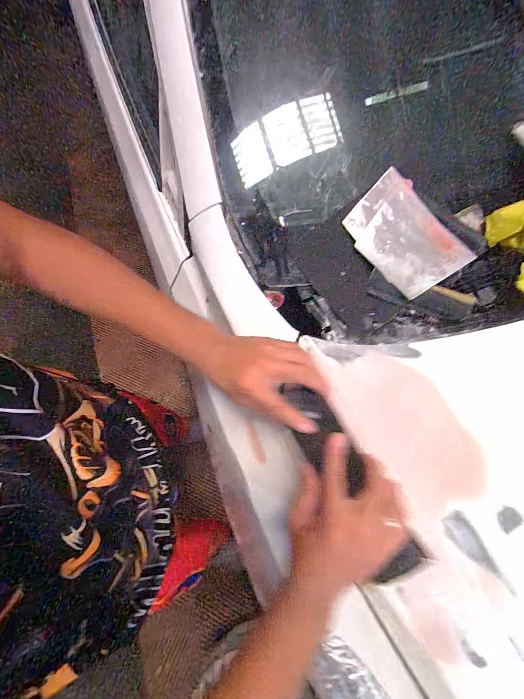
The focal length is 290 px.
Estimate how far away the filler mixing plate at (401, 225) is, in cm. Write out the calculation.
Edge pixels: (364, 194), (442, 281)
Real span ≈ 16.6 cm
Span in the image = √((442 - 364)² + (281 - 194)²) = 117 px
Distance = focal length × real span / span in the image = 290 × 16.6 / 117 = 41.1 cm
